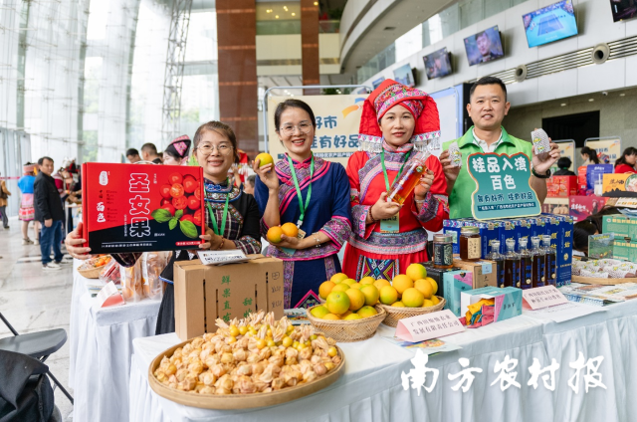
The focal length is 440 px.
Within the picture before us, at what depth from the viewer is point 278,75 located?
1246 cm

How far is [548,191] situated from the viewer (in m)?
5.94

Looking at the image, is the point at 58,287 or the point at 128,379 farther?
the point at 58,287

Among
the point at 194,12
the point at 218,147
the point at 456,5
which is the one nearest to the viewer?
the point at 218,147

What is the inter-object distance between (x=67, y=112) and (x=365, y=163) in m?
15.7

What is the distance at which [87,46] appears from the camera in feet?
52.0

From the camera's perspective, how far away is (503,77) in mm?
10656

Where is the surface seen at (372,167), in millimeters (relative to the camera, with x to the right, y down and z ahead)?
(248, -198, 2029)

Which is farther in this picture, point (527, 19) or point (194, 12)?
point (194, 12)

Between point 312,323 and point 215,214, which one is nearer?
point 312,323

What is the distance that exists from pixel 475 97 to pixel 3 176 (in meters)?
14.1

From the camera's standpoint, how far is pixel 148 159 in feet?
18.8

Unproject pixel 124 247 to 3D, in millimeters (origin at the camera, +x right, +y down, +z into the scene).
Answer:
(-601, 113, 1377)

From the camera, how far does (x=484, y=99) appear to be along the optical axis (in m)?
2.15

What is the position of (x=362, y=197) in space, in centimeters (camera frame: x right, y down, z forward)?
(20, -6, 205)

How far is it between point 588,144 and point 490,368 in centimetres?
896

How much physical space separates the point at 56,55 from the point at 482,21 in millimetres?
13155

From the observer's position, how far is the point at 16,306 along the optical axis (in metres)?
4.70

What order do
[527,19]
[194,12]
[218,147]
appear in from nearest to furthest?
[218,147] < [527,19] < [194,12]

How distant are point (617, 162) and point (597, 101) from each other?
3791mm

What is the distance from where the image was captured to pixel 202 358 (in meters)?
1.08

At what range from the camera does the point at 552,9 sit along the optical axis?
880 centimetres

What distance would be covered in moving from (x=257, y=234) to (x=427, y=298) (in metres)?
0.74
